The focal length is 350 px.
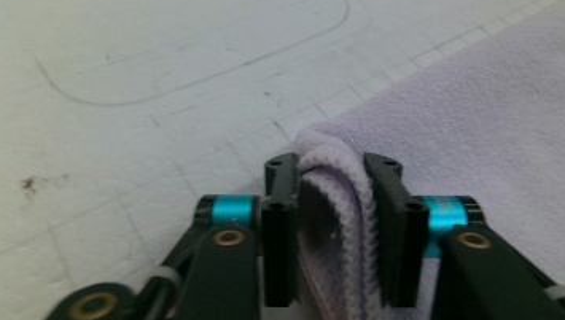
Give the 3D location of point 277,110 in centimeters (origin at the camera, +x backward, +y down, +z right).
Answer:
(-13.7, -1.9, -0.2)

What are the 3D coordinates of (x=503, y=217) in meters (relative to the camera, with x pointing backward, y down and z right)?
(-0.118, 0.020, 0.078)

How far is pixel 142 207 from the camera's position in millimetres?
108

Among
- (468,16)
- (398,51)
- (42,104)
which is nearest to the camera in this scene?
(42,104)

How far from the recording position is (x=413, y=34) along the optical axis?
177mm

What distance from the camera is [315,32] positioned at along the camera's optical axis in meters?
0.167

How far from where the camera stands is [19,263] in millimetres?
96

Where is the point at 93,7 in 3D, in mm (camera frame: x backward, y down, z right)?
(-157, -68, -84)

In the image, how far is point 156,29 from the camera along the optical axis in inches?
6.07

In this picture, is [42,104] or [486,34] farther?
[486,34]

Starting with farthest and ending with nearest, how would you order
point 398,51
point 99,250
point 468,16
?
point 468,16 → point 398,51 → point 99,250

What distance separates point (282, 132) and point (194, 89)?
3.9 cm

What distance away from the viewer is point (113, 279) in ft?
0.315

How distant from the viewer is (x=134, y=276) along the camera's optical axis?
0.097m

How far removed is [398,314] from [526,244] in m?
0.057

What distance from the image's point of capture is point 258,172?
0.396 feet

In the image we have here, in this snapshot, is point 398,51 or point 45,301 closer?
point 45,301

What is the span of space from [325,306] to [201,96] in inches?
3.57

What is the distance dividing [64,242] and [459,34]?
19.9 cm

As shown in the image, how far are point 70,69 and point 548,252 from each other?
0.182 m

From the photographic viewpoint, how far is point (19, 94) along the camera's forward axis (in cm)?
12.6

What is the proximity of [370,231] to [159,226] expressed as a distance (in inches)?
2.46
